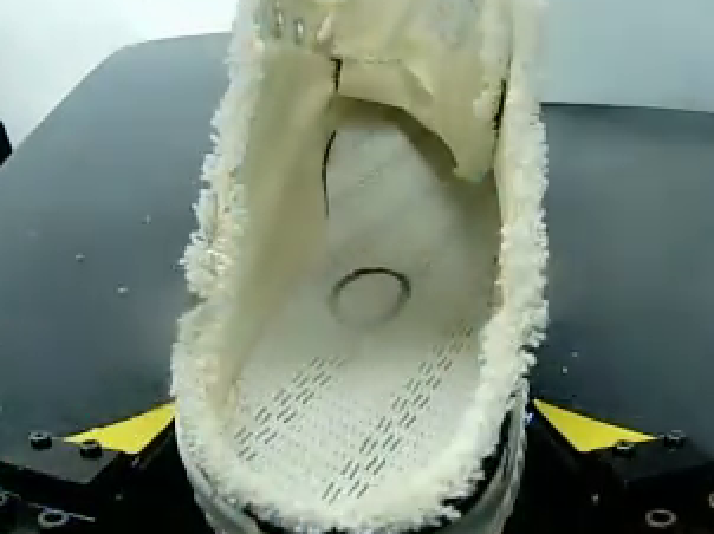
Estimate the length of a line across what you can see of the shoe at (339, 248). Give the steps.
Real span ≈ 7.0 cm
Opposite edges: (196, 230), (545, 274)
Span in the image = √((545 − 196)² + (274 − 230)²) = 352 px
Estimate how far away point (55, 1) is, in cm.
119.9
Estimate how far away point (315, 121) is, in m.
0.183
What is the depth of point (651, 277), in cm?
18.1
